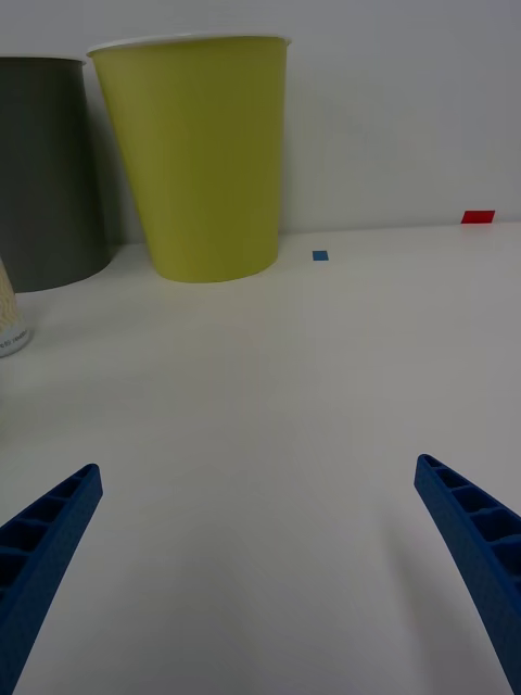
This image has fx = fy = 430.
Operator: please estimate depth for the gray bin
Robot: 45.1cm
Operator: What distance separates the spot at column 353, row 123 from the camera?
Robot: 55.6cm
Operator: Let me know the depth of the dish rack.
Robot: not in view
